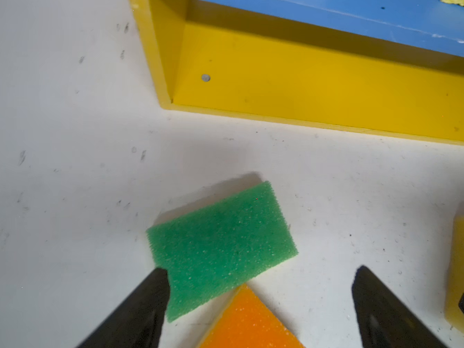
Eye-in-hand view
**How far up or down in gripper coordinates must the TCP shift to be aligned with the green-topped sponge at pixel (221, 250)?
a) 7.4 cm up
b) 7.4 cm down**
b

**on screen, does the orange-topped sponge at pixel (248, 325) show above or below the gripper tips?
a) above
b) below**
b

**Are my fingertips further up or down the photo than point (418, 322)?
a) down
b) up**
b

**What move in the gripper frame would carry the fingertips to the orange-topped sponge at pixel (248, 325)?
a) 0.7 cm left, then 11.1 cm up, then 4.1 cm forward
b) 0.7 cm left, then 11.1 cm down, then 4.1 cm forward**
b

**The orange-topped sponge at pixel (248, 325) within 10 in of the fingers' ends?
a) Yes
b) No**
a

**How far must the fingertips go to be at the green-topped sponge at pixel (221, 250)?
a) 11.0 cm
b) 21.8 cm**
a

